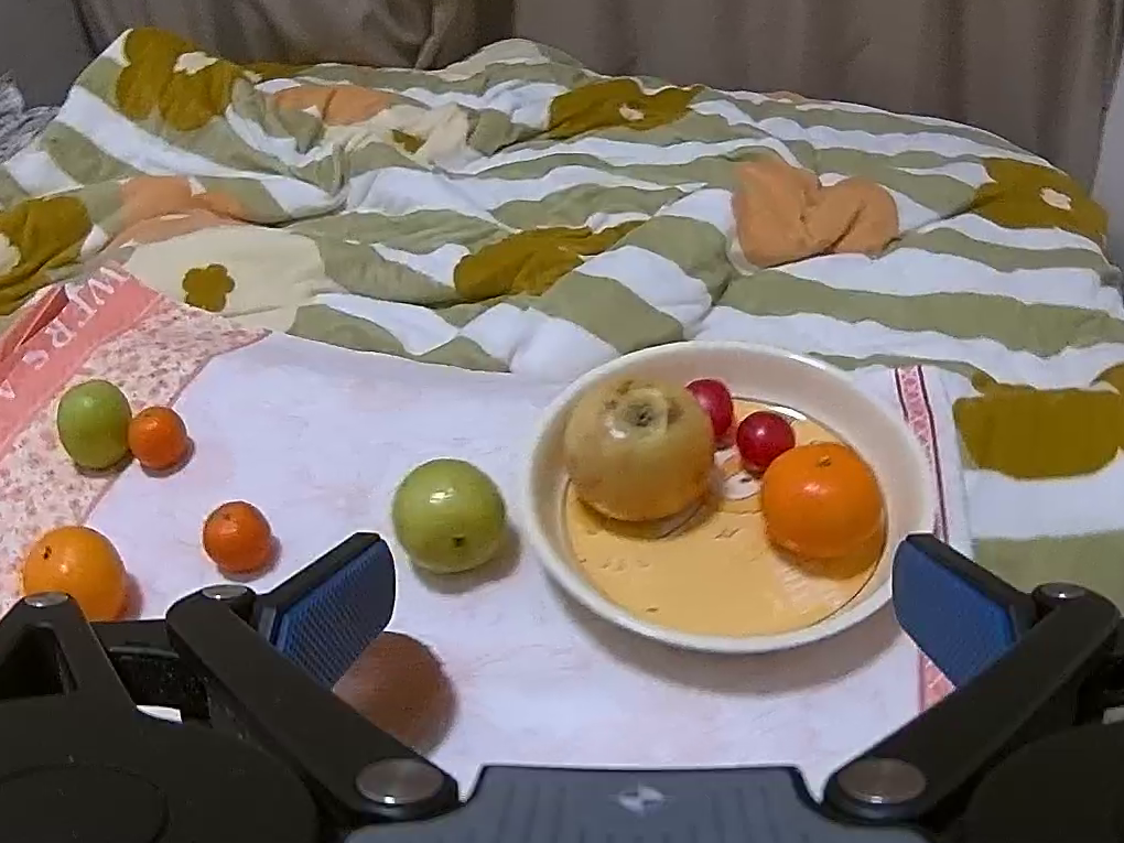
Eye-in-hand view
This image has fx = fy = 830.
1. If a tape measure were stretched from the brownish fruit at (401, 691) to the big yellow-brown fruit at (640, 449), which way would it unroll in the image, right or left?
right
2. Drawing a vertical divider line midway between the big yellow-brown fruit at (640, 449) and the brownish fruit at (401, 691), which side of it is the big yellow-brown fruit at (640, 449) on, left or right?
right
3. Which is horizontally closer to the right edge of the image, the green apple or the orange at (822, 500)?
the orange
